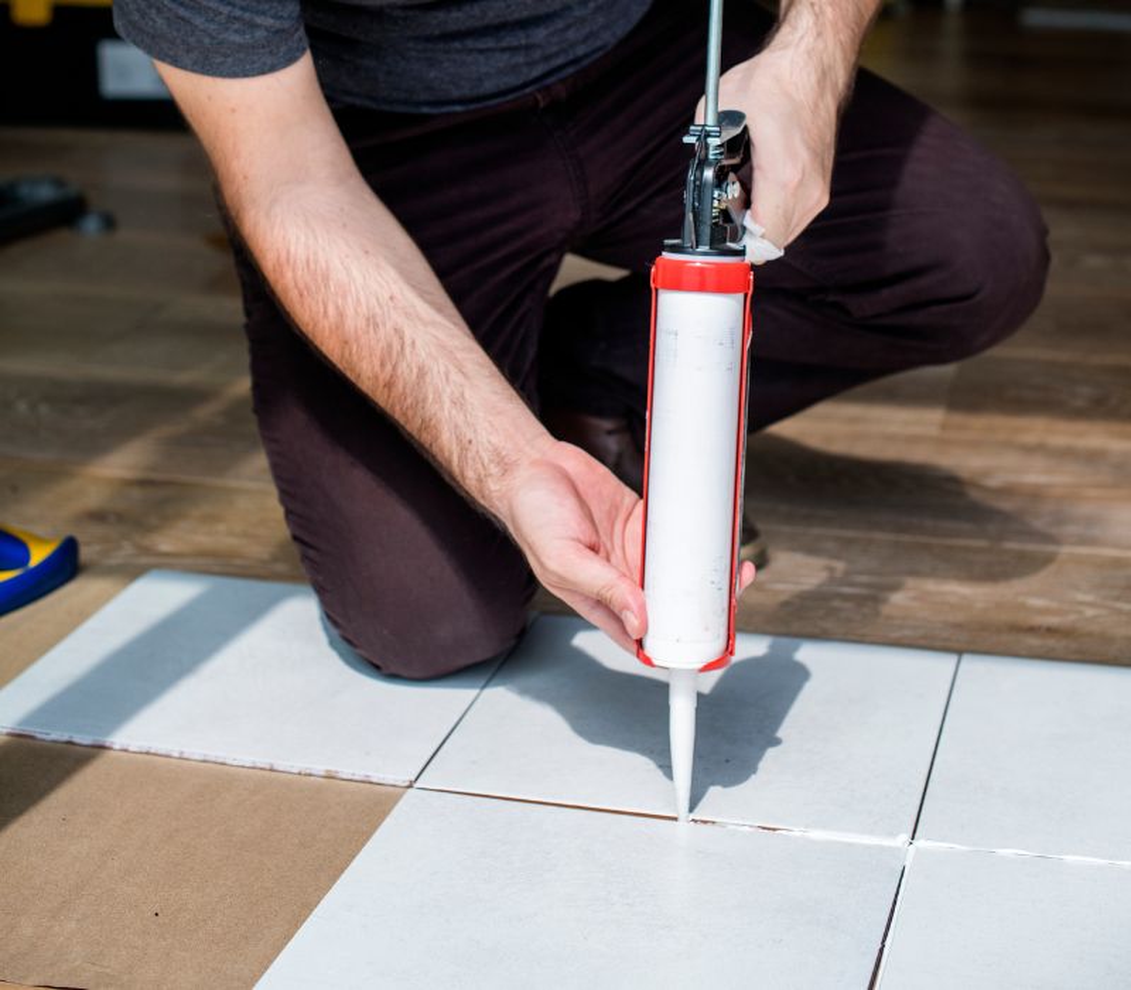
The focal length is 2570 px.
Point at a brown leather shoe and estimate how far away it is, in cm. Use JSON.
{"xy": [631, 463], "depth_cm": 181.1}
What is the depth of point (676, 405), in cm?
128.6
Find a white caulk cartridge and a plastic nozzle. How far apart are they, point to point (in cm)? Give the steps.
White caulk cartridge: at (692, 477), depth ≈ 129.4 cm
Plastic nozzle: at (683, 736), depth ≈ 140.4 cm
Gap in the image plane ≈ 14.1 cm
Depth gap = 140.4 - 129.4 = 11.0 cm
Straight-line distance = √(gap in the image plane² + depth gap²) = √(14.1² + 11.0²) = 17.9 cm
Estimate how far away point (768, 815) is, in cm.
144.3
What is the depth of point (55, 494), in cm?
191.9
